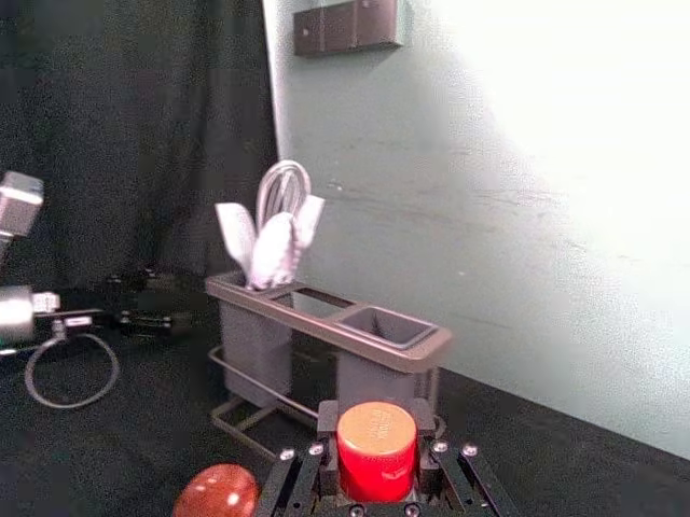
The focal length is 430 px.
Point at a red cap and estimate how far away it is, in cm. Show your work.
Location: (376, 450)
Edges: (337, 451), (416, 451)
Span in pixels = 416 − 337 = 79 px
True span ≈ 2.4 cm
Depth = focal length × true span / span in pixels = 430 × 2.4 / 79 = 13.1 cm
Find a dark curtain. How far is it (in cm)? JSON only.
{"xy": [129, 129], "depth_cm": 82.8}
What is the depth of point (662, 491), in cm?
38.1
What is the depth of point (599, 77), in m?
0.631
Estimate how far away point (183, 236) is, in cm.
96.9
